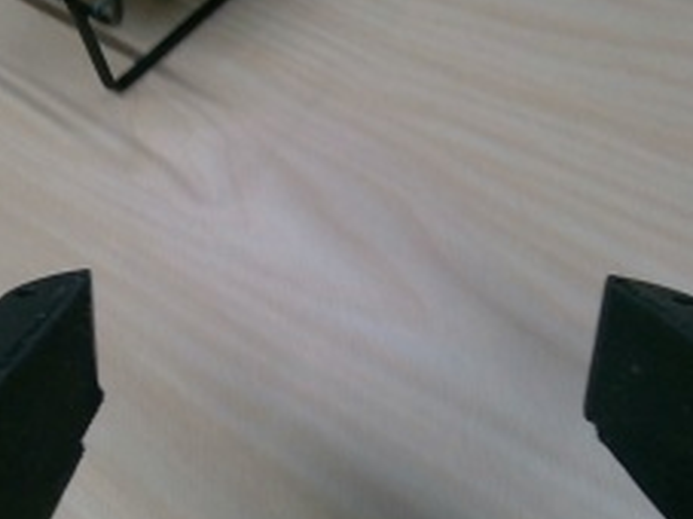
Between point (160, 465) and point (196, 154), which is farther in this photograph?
point (196, 154)

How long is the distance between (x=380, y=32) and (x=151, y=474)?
15.7cm

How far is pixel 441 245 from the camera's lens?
7.17 inches

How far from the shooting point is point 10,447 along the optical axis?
0.220ft

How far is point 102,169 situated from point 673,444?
0.170 metres

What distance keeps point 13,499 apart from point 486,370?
118 mm

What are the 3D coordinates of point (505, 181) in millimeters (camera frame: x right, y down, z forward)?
(44, -22, 192)

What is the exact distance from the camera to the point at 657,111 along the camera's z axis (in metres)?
0.204

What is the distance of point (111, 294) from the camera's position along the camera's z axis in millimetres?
176

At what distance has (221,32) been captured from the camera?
228mm

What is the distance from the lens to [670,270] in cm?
17.7

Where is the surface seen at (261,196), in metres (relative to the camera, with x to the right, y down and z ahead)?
(-0.025, -0.018, 0.192)

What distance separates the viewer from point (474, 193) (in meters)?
0.191

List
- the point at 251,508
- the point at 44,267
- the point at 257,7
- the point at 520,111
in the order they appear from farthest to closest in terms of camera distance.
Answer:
the point at 257,7, the point at 520,111, the point at 44,267, the point at 251,508

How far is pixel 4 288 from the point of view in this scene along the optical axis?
177 millimetres

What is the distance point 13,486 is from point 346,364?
104 millimetres

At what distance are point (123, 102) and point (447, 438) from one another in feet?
0.477

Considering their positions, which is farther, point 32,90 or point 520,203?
point 32,90

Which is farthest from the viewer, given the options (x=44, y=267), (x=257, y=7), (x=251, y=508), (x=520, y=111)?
(x=257, y=7)

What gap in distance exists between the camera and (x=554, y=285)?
0.175 meters

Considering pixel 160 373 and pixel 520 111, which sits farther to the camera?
pixel 520 111

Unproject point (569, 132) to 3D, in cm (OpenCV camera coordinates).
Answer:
(6.4, -3.7, 20.1)

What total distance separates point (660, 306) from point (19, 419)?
0.078 m
